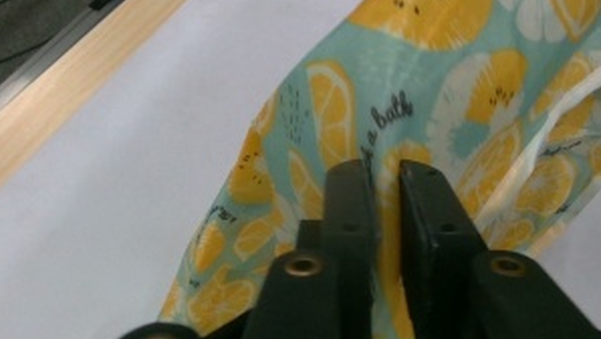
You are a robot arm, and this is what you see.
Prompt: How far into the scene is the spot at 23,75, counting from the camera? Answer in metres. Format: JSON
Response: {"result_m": 1.171}

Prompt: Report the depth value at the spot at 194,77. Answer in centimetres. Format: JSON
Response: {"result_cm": 43.6}

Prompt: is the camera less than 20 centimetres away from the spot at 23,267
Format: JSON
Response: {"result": false}

